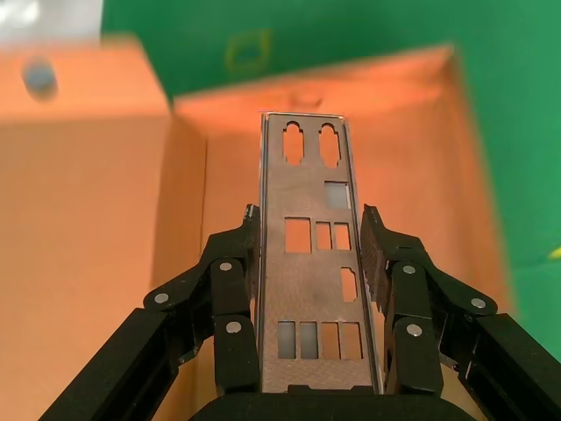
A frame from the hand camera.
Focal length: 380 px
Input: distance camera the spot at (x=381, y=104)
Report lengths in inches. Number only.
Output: 10.6
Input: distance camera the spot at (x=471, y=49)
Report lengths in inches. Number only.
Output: 10.7
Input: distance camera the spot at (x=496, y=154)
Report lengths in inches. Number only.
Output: 9.7
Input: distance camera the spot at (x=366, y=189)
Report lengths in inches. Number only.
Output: 10.1
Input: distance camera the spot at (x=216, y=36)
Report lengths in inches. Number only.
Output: 13.2
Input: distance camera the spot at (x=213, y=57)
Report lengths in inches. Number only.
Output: 13.0
